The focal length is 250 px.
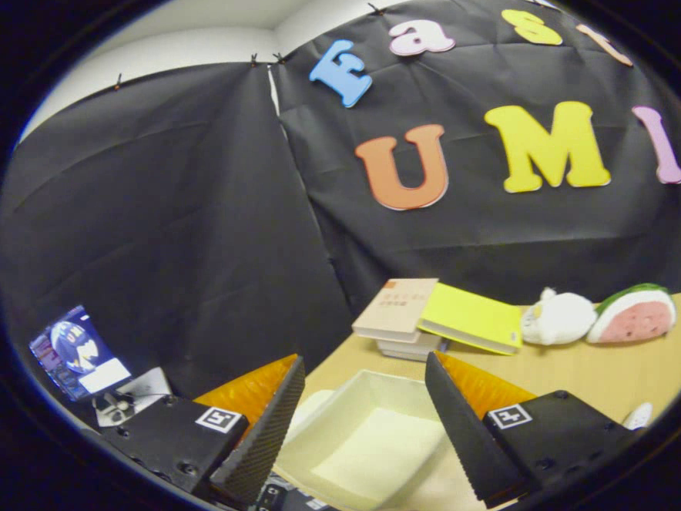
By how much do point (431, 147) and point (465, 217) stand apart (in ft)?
0.88

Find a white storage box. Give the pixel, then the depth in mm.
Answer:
(358, 405), 379 mm

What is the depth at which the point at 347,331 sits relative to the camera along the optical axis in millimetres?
1118

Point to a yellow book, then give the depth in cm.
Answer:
[472,320], 51.1 cm

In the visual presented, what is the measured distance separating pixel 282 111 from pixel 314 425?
1.15 metres

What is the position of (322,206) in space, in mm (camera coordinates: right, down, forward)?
(-72, -216, 950)

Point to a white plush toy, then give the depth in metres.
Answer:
(558,315), 0.370 metres

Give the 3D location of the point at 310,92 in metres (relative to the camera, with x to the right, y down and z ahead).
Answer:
(-0.146, -0.761, 0.793)

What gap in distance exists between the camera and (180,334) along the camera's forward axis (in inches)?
26.57

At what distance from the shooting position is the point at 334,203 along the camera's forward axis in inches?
36.10

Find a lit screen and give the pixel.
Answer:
(76, 351)

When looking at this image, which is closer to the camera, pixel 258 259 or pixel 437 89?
pixel 437 89

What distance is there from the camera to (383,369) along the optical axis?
1.852ft

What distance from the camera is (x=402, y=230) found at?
81.6 centimetres

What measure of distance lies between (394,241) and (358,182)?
274mm

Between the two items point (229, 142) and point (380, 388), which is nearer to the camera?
point (380, 388)

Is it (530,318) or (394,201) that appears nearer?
(530,318)

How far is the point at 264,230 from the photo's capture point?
87.8 centimetres

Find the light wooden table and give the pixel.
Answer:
(581,365)

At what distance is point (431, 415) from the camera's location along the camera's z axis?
0.35m

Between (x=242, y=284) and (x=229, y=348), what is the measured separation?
0.918 ft

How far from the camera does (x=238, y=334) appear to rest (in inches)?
31.82

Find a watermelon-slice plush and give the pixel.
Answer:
(635, 313)
